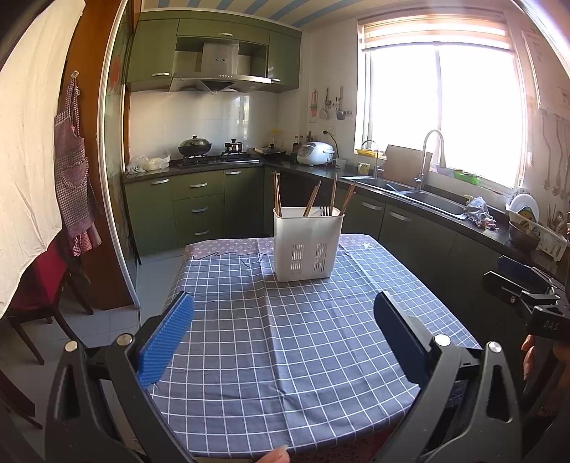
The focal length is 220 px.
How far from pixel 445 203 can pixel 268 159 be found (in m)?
1.615

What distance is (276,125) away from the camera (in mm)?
2438

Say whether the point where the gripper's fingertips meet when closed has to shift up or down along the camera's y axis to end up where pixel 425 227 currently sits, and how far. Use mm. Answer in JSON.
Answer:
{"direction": "up", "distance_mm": 62}

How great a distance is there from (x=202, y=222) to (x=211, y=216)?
3.78 inches

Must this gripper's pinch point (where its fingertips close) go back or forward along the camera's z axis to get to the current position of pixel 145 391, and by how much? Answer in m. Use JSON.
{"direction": "back", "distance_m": 0.086}

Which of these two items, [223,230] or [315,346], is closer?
[315,346]

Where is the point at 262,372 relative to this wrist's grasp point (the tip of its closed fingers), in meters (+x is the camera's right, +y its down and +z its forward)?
(-0.030, 0.172, 0.147)

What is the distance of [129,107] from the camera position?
4.856 feet

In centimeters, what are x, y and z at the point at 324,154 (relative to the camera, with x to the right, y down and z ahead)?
(36.0, -68.5, 180.3)

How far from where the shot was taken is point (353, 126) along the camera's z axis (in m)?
1.683

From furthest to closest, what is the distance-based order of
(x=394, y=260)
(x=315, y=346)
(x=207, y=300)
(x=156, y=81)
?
1. (x=156, y=81)
2. (x=394, y=260)
3. (x=207, y=300)
4. (x=315, y=346)

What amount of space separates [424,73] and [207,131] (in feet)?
6.954

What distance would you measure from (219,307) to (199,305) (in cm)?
4.3

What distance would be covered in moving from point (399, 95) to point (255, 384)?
197.2cm

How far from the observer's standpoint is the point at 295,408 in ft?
0.729

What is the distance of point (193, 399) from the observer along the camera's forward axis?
21.9 centimetres

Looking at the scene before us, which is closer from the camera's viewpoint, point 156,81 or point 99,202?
point 99,202

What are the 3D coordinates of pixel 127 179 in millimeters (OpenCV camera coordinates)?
(-1221, -422, 1368)

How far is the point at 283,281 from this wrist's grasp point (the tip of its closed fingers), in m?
0.366

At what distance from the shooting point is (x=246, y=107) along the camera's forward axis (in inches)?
85.26

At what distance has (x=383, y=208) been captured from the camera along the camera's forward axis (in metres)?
1.028

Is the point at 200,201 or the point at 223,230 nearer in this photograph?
the point at 200,201

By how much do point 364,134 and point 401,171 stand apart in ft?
1.889

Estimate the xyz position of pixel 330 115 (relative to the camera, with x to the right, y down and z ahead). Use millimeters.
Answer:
(459, -1129, 1858)

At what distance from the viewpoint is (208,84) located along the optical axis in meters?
1.640

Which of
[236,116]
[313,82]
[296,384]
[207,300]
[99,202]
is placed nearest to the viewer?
[296,384]

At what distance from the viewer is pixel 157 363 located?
0.218ft
